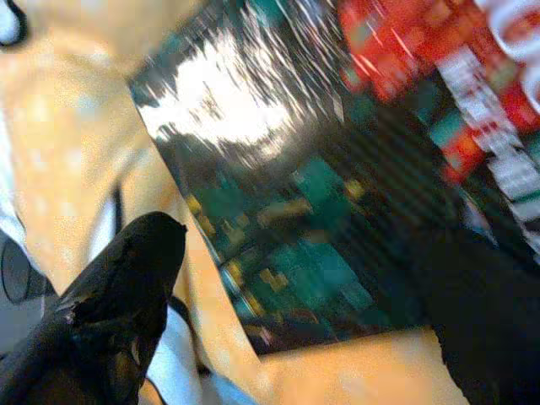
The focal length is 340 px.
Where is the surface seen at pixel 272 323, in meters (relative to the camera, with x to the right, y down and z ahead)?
(0.001, 0.050, 0.140)

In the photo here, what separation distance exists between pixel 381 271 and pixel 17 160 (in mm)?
231

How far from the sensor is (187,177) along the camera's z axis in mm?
152

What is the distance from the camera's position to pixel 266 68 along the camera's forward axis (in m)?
0.122

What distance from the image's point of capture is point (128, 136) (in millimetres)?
173

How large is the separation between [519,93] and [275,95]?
7.1cm

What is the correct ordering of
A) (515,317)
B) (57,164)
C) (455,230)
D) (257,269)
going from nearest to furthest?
(515,317) → (455,230) → (257,269) → (57,164)

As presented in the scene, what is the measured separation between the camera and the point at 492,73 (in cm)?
8.5

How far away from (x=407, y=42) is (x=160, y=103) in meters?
0.103

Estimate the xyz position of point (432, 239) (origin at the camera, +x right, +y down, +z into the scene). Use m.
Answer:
(0.042, 0.010, 0.088)

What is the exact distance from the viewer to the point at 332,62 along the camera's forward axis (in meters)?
0.109

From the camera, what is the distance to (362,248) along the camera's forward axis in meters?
0.111

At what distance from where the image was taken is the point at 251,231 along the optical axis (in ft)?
0.452

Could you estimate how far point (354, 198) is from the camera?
0.111m

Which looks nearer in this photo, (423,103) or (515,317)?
(515,317)

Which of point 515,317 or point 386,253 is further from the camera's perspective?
point 386,253

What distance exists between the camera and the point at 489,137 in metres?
0.087

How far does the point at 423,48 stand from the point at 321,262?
0.073 metres

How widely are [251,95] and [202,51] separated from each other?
3.1 cm

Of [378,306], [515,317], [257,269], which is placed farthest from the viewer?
[257,269]

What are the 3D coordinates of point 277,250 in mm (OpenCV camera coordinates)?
(3, 19, 132)
